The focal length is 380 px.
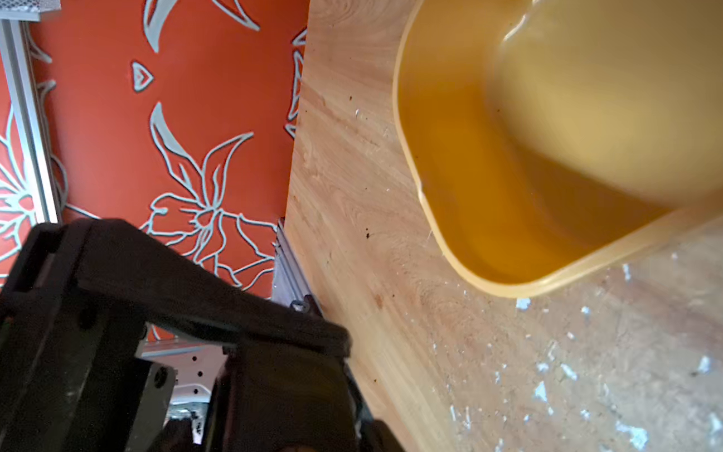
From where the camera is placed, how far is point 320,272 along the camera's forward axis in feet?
1.81

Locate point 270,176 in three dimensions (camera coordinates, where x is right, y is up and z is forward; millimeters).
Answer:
(-182, 90, 708)

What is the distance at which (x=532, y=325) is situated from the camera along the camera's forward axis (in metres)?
0.25

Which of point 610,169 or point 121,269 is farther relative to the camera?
point 610,169

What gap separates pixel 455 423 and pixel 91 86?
0.63 meters

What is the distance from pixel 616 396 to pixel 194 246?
2.217ft

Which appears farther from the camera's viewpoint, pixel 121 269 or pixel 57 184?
pixel 57 184

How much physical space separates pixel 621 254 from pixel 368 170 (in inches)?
11.70

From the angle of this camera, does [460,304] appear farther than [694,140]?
Yes

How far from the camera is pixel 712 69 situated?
0.18 metres

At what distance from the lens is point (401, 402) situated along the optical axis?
1.220ft

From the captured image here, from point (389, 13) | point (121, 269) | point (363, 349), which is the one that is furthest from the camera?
point (363, 349)

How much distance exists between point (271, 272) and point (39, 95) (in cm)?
52.1

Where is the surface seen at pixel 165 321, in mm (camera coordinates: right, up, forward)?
(-51, -23, 89)

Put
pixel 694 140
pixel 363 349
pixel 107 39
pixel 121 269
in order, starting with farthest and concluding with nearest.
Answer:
pixel 107 39 > pixel 363 349 > pixel 694 140 > pixel 121 269

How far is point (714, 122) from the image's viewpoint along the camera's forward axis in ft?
0.58

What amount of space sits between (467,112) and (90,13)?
54.8 cm

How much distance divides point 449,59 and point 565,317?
0.16 metres

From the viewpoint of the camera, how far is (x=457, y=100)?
26.4 centimetres

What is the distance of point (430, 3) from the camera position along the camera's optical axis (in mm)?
225

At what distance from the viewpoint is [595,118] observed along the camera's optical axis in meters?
0.21

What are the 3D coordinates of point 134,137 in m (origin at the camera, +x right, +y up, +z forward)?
(-0.383, 0.141, 0.569)

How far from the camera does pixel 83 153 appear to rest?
1.785 ft
